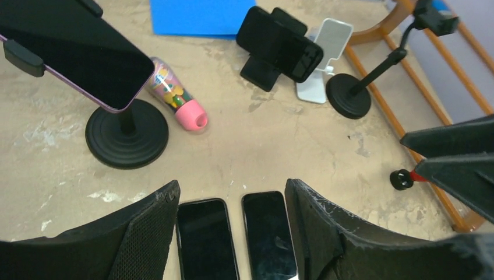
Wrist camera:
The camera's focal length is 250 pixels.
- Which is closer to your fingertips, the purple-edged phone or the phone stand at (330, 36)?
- The purple-edged phone.
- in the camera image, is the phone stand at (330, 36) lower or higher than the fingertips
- Higher.
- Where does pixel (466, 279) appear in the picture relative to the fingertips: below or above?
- Below.
